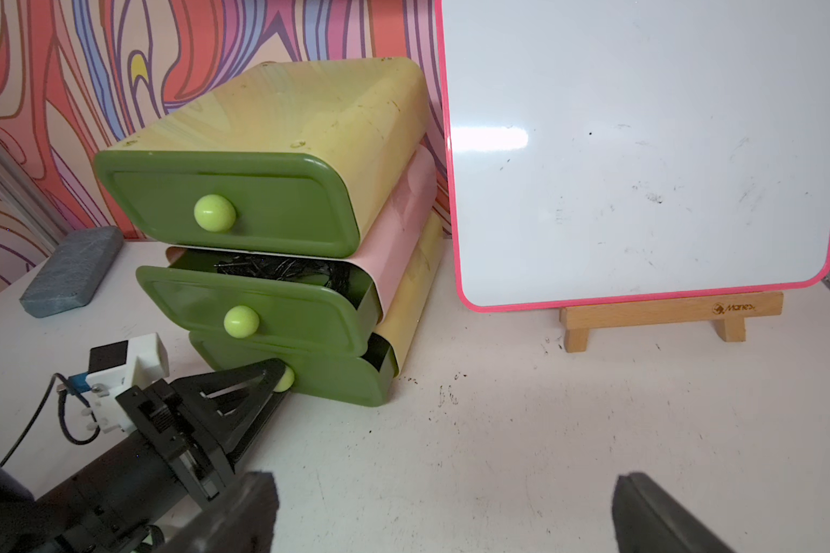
[request] To back off from the wooden easel, should the gripper head right or left in the camera's view?
[reply] Left
[request] With the camera turning leftward, would whatever is at the centre of the current view leave the shot earlier or later than the wooden easel?
[reply] Later
[request] If I flick the whiteboard located at 649,94 sideways toward whichever left-or-right border of the image is farthest, does it go right or left?
[reply] Left
